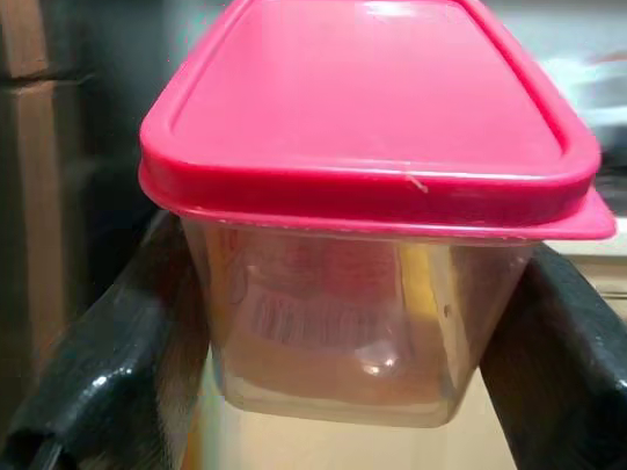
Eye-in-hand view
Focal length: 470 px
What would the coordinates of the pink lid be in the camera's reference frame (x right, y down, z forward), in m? (0.009, -0.012, 0.069)
